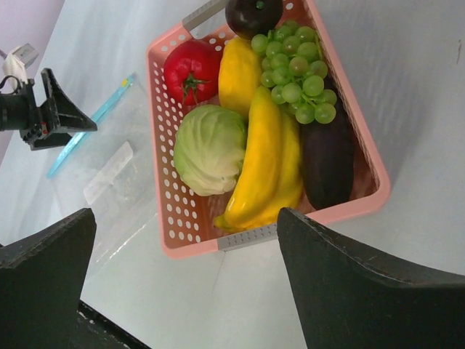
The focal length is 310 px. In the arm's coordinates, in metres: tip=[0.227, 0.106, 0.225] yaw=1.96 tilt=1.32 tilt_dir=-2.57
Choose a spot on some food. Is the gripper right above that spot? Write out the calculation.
Food: at (194, 59)
Where the gripper would land: (309, 257)
Offset right in the image ≈ -0.087 m
Offset up in the image ≈ 0.237 m
Image right, in the arm's axes = (cos(yaw), sin(yaw)) = (cos(1.96), sin(1.96)) = (-0.379, 0.925)
Image up, in the arm's axes = (-sin(yaw), cos(yaw)) = (-0.925, -0.379)
Move = offset right × image right + offset up × image up = -0.087 × (-0.379, 0.925) + 0.237 × (-0.925, -0.379) = (-0.186, -0.170) m
Goal = tip + move = (0.227, 0.106) + (-0.186, -0.170) = (0.041, -0.064) m
Distance to move = √((-0.186)² + (-0.170)²) = 0.252 m
Lined up (within 0.02 m)? 0.252 ≥ 0.02, so no
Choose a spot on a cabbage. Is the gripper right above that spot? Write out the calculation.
Cabbage: at (211, 134)
Where the gripper would land: (309, 257)
Offset right in the image ≈ -0.057 m
Offset up in the image ≈ 0.114 m
Image right, in the arm's axes = (cos(yaw), sin(yaw)) = (cos(1.96), sin(1.96)) = (-0.379, 0.925)
Image up, in the arm's axes = (-sin(yaw), cos(yaw)) = (-0.925, -0.379)
Move = offset right × image right + offset up × image up = -0.057 × (-0.379, 0.925) + 0.114 × (-0.925, -0.379) = (-0.084, -0.096) m
Goal = tip + move = (0.227, 0.106) + (-0.084, -0.096) = (0.143, 0.010) m
Distance to move = √((-0.084)² + (-0.096)²) = 0.128 m
Lined up (within 0.02 m)? 0.128 ≥ 0.02, so no
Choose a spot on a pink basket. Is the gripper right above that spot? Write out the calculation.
Pink basket: at (179, 212)
Where the gripper would land: (309, 257)
Offset right in the image ≈ -0.121 m
Offset up in the image ≈ 0.052 m
Image right, in the arm's axes = (cos(yaw), sin(yaw)) = (cos(1.96), sin(1.96)) = (-0.379, 0.925)
Image up, in the arm's axes = (-sin(yaw), cos(yaw)) = (-0.925, -0.379)
Move = offset right × image right + offset up × image up = -0.121 × (-0.379, 0.925) + 0.052 × (-0.925, -0.379) = (-0.002, -0.132) m
Goal = tip + move = (0.227, 0.106) + (-0.002, -0.132) = (0.225, -0.026) m
Distance to move = √((-0.002)² + (-0.132)²) = 0.132 m
Lined up (within 0.02 m)? 0.132 ≥ 0.02, so no
